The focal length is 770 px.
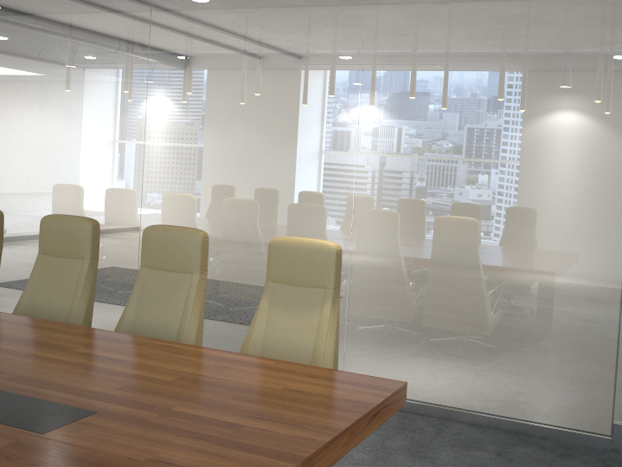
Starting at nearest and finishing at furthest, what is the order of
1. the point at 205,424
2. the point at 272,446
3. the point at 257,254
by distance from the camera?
the point at 272,446 < the point at 205,424 < the point at 257,254

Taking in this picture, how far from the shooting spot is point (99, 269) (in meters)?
7.02

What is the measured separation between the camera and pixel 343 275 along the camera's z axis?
5990 mm

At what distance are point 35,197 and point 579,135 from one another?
4921mm

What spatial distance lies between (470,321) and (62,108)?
13.7ft

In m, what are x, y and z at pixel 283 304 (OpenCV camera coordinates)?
(-0.15, 0.39, 4.26)

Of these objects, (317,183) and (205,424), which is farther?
(317,183)

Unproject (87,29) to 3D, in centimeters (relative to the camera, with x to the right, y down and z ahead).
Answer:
(-201, -184, 693)

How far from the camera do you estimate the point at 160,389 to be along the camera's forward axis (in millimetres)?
3080

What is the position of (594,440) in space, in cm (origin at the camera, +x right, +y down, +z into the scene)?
(194, 141, 524)

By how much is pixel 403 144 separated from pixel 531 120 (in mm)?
958

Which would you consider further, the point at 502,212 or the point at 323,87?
the point at 323,87

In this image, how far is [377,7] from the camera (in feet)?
18.8

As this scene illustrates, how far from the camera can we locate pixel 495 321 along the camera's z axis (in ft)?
18.0

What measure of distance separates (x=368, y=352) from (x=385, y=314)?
324 mm

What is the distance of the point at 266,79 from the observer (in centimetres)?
618

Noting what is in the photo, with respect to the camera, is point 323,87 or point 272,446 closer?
point 272,446

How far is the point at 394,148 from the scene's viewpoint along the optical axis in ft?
18.9

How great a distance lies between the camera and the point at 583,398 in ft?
17.3

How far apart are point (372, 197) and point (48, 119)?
3294 millimetres

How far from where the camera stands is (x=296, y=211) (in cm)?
613

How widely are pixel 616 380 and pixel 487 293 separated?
3.39 ft

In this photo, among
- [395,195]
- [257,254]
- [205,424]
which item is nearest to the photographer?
[205,424]
